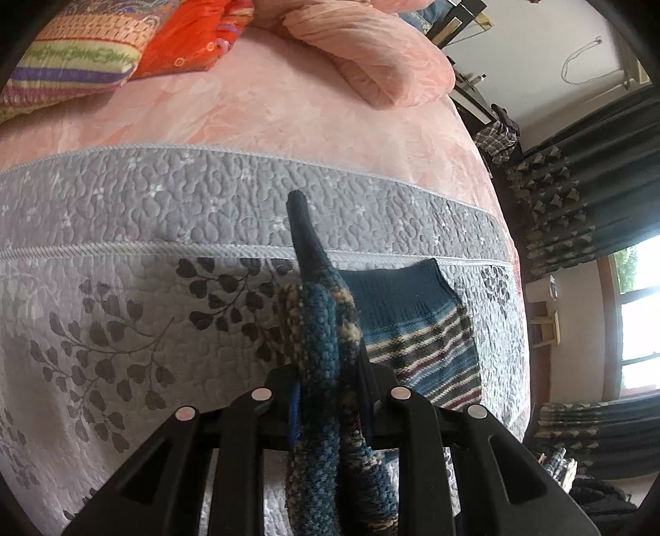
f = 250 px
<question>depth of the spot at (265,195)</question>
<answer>31.9 centimeters</answer>
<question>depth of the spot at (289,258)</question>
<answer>31.8 centimeters</answer>
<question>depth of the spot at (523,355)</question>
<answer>59.8 centimeters</answer>
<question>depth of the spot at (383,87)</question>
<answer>42.4 centimeters</answer>
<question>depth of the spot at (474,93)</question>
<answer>110.2 centimeters</answer>
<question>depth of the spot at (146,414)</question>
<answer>18.8 centimeters</answer>
